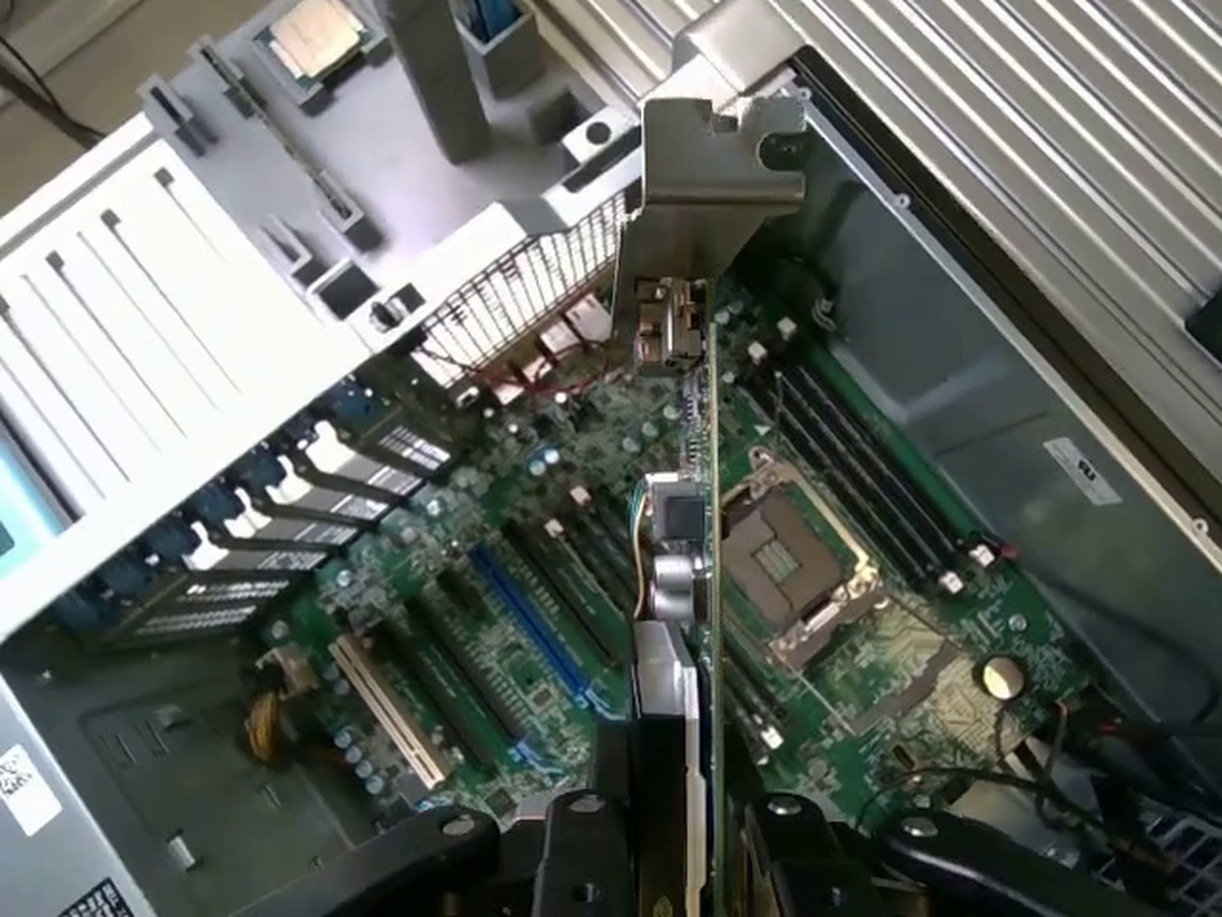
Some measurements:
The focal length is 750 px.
(1) Holding the camera still, in which sideways direction must the motherboard located at [892, 650] be moved to be centred in the image?
1) left
2) right
Solution: 1
(2) Hey, how would you shift the motherboard located at [892, 650] so it ends up where the processor chip located at [778, 558] is? Use the camera's left/right, up/down and forward/back.
1) right: 6 centimeters, up: 4 centimeters, forward: 1 centimeter
2) right: 6 centimeters, down: 4 centimeters, forward: 1 centimeter
3) left: 6 centimeters, down: 4 centimeters, forward: 1 centimeter
4) left: 6 centimeters, up: 4 centimeters, forward: 1 centimeter
Solution: 4
(3) With the gripper camera view in mind, would the processor chip be wider than 2 centimeters?
1) Yes
2) No
Solution: 1
